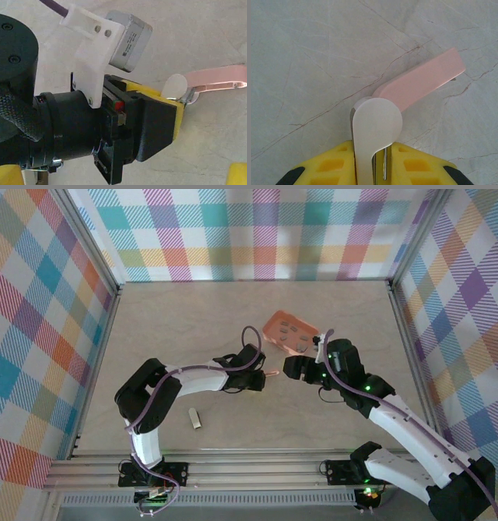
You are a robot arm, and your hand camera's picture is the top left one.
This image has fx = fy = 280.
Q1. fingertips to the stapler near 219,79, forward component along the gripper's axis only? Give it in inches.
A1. Roughly 6.4 in ahead of the tips.

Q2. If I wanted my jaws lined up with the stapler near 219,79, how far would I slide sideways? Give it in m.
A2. Around 0.090 m right.

